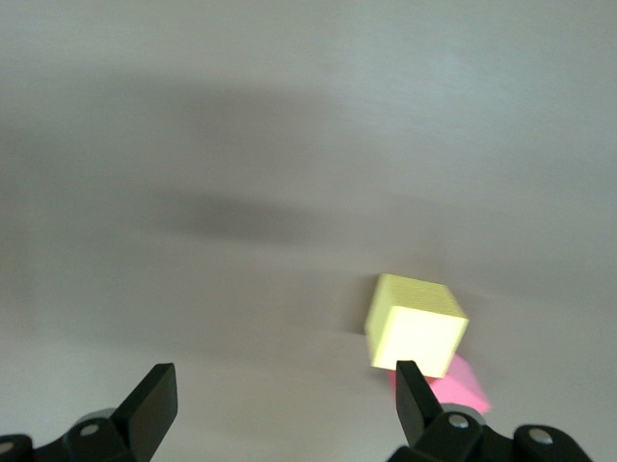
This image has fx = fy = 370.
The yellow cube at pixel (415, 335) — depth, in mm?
307 millimetres.
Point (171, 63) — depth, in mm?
290 millimetres.
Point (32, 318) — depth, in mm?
379 millimetres.
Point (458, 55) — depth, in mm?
283 millimetres.
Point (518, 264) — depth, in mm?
344 millimetres.
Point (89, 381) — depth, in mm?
406 millimetres.
